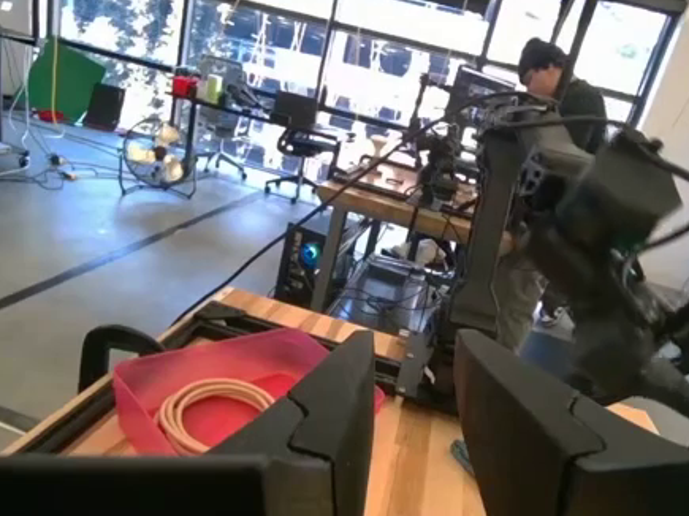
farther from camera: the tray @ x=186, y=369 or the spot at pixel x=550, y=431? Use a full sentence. Between the spot at pixel x=550, y=431 and the tray @ x=186, y=369, the one that lies farther from the camera is the tray @ x=186, y=369.
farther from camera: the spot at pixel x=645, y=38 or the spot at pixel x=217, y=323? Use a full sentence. Between the spot at pixel x=217, y=323 and the spot at pixel x=645, y=38, the one that lies farther from the camera is the spot at pixel x=645, y=38.
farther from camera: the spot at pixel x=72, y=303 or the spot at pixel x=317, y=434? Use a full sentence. Between the spot at pixel x=317, y=434 and the spot at pixel x=72, y=303, the one that lies farther from the camera is the spot at pixel x=72, y=303.
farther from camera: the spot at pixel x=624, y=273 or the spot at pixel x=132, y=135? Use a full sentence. Between the spot at pixel x=132, y=135 and the spot at pixel x=624, y=273, the one that lies farther from the camera is the spot at pixel x=132, y=135.
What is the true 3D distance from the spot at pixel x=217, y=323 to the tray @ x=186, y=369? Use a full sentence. The distance from the spot at pixel x=217, y=323 to the tray @ x=186, y=369 is 0.162 meters.
